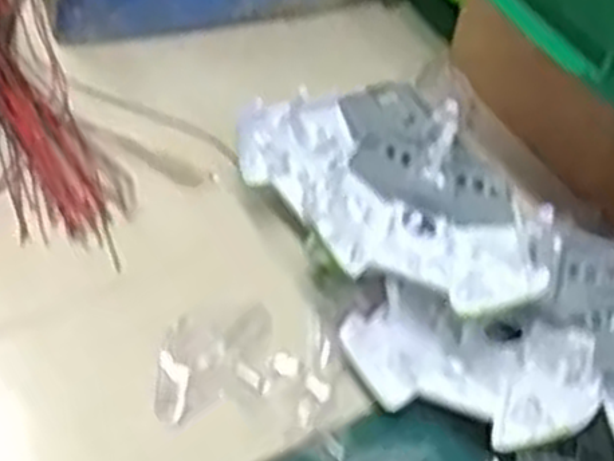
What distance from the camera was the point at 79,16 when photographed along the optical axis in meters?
0.552

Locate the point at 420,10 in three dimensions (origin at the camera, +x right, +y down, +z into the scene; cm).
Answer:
(6.8, -13.3, 64.2)

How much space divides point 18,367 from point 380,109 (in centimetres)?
21.9

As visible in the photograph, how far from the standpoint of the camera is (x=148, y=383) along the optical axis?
0.434 meters

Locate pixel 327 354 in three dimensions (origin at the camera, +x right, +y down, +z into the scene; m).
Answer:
(0.008, 0.052, 0.454)

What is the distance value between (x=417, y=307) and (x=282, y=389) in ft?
0.235

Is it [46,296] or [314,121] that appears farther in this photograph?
[314,121]

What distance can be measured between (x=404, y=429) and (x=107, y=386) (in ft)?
0.396

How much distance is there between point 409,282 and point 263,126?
0.105 meters

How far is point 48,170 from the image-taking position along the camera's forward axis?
50.4 centimetres

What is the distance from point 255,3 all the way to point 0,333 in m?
0.238

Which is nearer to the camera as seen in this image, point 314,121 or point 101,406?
point 101,406

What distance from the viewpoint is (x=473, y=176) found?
1.681 feet

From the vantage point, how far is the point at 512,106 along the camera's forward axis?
1.785ft

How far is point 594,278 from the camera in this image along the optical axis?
466mm

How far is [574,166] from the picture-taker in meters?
0.526

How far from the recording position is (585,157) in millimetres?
513

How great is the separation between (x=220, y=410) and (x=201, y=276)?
6.4 cm

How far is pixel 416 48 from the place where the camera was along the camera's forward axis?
606 mm

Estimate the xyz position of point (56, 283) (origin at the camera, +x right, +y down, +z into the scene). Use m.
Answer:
(-0.112, 0.024, 0.469)
